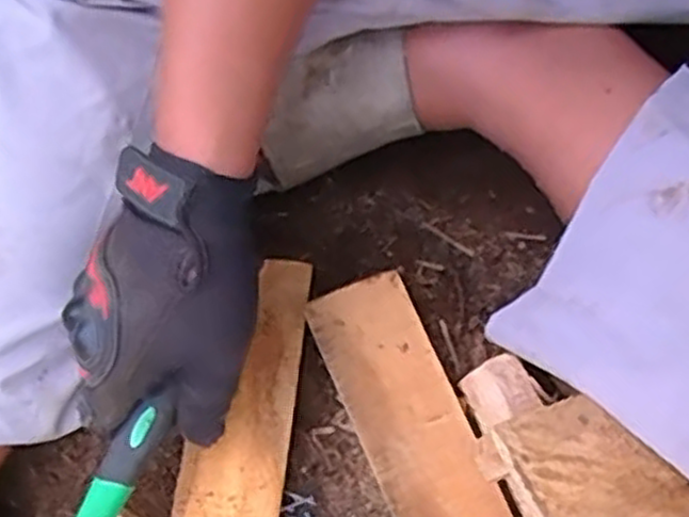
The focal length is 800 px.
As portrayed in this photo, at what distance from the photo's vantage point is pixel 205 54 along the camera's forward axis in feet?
1.133

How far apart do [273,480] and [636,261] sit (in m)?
0.232

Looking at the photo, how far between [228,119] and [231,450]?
0.681ft

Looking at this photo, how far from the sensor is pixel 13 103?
394 millimetres

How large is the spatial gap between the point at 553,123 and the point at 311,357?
0.200 m

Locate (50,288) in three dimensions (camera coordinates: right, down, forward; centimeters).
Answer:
(-15.9, 1.6, 41.6)

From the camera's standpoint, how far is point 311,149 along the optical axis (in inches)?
19.85

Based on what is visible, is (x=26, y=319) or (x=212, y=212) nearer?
(x=212, y=212)

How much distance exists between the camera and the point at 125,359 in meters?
0.365

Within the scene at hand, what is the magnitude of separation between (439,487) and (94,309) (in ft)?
0.745

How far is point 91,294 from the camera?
37.6 cm

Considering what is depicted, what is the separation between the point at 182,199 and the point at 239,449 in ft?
0.600

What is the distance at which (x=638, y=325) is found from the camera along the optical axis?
418 millimetres

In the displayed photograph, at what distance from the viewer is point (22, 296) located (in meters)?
0.413

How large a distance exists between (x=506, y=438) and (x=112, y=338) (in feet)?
0.645

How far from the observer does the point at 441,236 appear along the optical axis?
542 mm

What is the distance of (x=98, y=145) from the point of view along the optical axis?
401mm

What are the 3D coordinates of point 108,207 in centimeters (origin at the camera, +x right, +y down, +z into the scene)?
(-12.4, -2.6, 40.9)

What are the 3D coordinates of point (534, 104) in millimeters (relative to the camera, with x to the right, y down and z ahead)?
(102, -83, 457)
